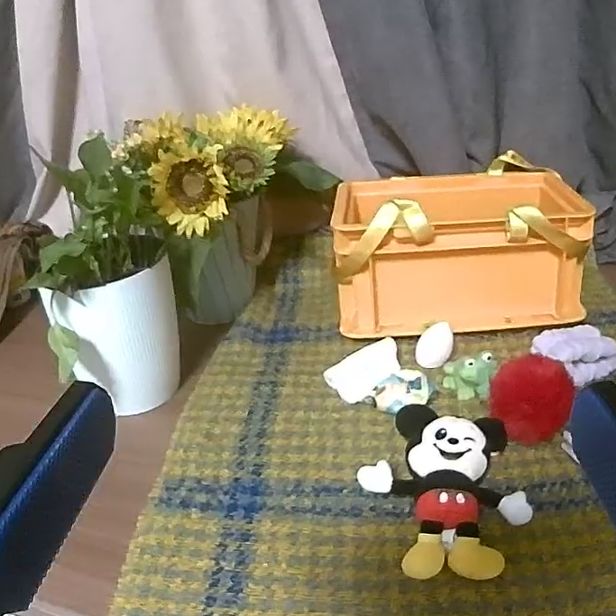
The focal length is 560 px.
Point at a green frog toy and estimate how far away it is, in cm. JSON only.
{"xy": [472, 374], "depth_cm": 49.0}
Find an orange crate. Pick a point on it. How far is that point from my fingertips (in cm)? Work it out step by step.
Where the fingertips would meet: pixel (340, 371), depth ≈ 13.1 cm
Orange crate: pixel (463, 260), depth ≈ 58.7 cm
Forward = object depth - fingertip depth = 58.7 - 13.1 = 45.6 cm
Right of the fingertips ≈ 13.1 cm
Down from the fingertips ≈ 0.1 cm
Distance = √(forward² + right² + down²) = √(45.6² + 13.1² + 0.1²) = 47.4 cm
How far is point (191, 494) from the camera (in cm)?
40.3
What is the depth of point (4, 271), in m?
0.708
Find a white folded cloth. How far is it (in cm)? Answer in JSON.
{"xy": [365, 370], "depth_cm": 52.5}
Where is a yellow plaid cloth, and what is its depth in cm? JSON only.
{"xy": [314, 571], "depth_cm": 32.8}
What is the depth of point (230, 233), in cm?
65.2
